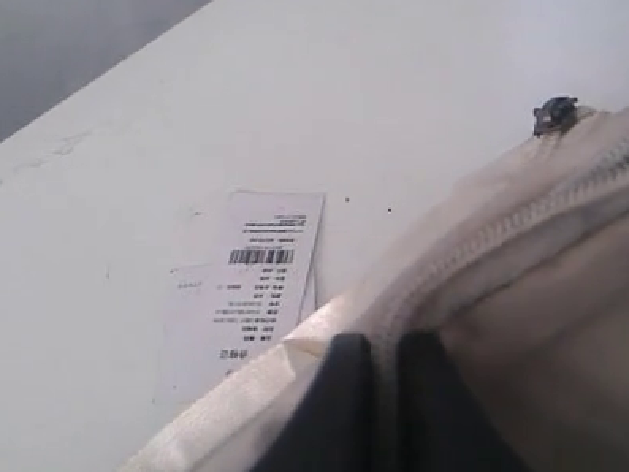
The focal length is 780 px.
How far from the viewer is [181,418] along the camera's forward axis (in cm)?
30.5

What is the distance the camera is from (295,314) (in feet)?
1.133

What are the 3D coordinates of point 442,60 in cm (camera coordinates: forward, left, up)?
(44.7, -7.5, 10.2)

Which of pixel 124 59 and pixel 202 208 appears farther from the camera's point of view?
pixel 124 59

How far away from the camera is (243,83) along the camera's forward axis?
467 mm

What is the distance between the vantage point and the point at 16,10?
482mm

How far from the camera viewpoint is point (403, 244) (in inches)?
14.25

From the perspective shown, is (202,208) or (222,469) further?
(202,208)

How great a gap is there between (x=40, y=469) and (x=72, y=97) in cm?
24.6

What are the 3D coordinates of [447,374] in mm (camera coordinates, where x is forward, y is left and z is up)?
(102, -17, -18)

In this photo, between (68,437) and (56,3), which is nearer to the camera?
(68,437)

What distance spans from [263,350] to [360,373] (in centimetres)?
23.7

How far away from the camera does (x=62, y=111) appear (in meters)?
0.481

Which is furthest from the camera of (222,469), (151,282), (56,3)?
(56,3)

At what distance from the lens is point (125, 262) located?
15.29 inches

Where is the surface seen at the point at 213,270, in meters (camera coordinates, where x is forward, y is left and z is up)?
(0.373, 0.047, -0.016)

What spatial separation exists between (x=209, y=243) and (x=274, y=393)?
0.348 ft

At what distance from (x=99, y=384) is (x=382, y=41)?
25.7 cm

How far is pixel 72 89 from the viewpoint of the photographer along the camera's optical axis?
53.3 cm

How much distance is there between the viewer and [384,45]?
467 mm

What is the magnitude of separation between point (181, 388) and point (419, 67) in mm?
229

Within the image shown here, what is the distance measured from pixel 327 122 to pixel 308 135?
1.4cm

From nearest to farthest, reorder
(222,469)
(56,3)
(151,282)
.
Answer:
(222,469) → (151,282) → (56,3)
